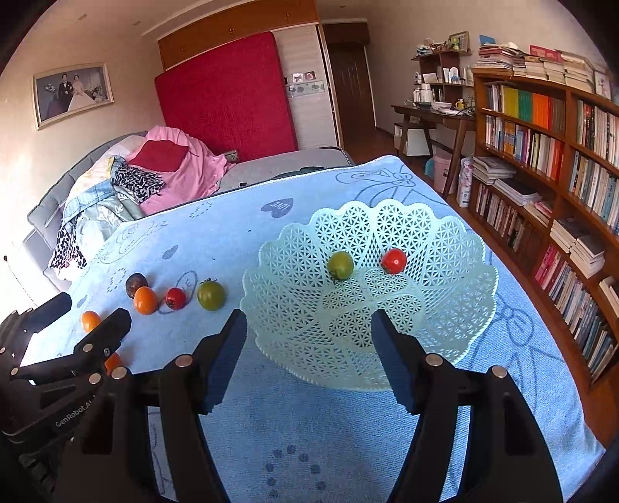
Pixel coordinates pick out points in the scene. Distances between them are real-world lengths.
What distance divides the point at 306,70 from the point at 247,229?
10.851ft

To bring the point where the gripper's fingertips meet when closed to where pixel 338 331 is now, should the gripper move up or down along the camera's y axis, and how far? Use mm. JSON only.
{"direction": "down", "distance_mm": 33}

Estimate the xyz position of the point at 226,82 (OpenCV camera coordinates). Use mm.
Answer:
(-1029, -2206, 2349)

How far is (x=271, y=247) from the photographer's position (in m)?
0.25

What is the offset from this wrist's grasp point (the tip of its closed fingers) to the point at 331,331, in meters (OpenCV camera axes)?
(0.022, 0.034, 0.079)

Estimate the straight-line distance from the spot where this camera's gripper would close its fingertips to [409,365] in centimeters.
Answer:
6.8

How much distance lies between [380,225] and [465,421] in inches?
8.74

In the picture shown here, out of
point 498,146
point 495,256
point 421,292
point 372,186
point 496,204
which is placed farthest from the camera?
point 496,204

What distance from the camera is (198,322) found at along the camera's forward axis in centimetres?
25.2

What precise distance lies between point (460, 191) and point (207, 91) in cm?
314.4

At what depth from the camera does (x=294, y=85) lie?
269.6 cm

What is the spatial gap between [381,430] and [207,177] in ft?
6.58

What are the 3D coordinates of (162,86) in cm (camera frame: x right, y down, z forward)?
(-206.9, -240.0, 230.1)

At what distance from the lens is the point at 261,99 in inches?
98.65

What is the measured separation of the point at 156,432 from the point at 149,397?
0.17 metres

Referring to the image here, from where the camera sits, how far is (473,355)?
0.504ft

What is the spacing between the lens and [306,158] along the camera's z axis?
1.92 metres

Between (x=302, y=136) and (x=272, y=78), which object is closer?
(x=272, y=78)

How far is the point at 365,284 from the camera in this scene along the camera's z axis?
24.0 centimetres

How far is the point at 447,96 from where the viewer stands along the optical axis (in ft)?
4.91

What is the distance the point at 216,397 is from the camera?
0.229 feet

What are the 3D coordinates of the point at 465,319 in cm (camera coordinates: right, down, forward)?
(11.9, 4.9, 14.5)

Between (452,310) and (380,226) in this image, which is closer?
(452,310)

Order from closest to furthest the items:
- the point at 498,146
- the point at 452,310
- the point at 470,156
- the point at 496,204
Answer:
the point at 452,310
the point at 498,146
the point at 496,204
the point at 470,156

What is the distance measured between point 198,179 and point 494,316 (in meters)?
1.84

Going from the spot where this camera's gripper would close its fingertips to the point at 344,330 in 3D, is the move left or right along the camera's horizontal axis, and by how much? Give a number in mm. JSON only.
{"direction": "right", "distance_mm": 33}

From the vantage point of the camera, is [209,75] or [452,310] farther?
[209,75]
